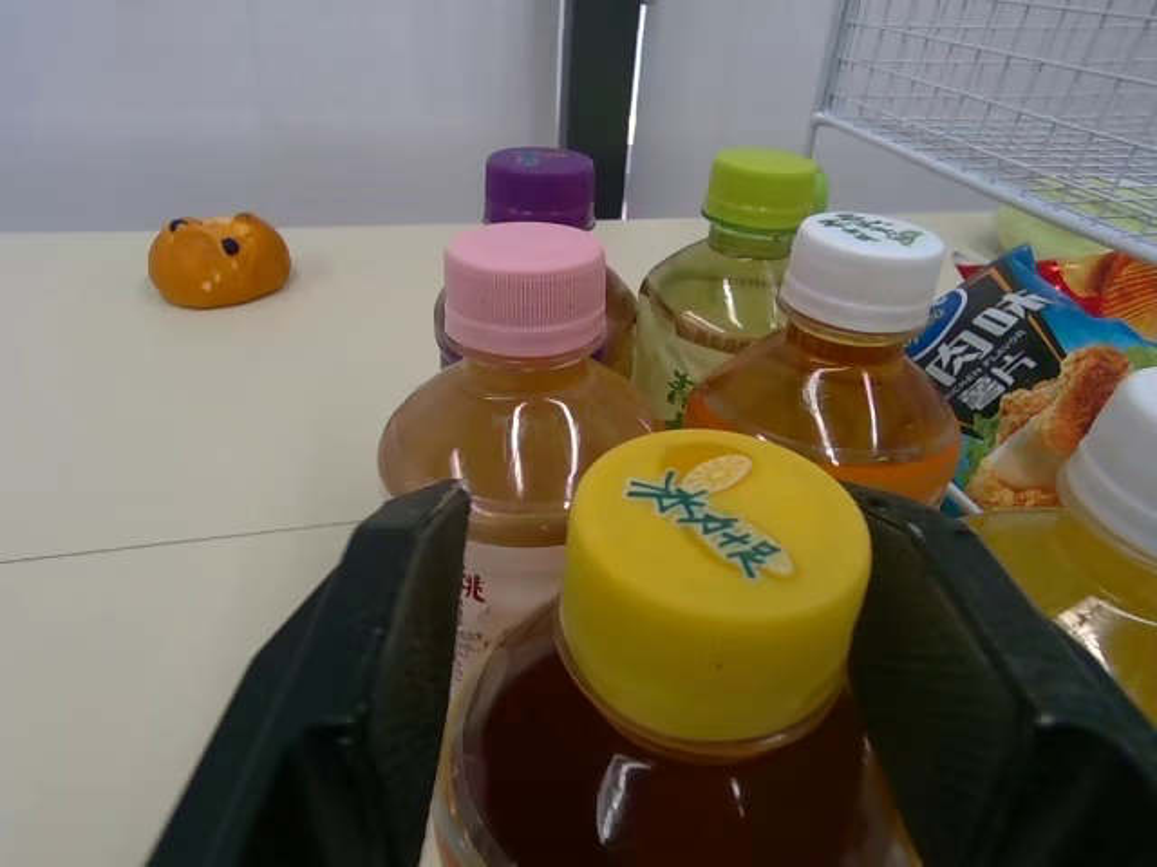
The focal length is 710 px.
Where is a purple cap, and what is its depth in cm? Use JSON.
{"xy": [536, 185], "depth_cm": 18.0}
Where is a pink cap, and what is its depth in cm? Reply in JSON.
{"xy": [525, 280], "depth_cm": 12.1}
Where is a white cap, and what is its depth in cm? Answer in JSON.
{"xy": [861, 275], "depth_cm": 13.4}
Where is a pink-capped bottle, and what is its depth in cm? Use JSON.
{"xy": [516, 419], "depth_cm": 13.6}
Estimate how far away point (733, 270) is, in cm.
20.5
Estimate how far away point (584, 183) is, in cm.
18.5
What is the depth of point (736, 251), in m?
0.204
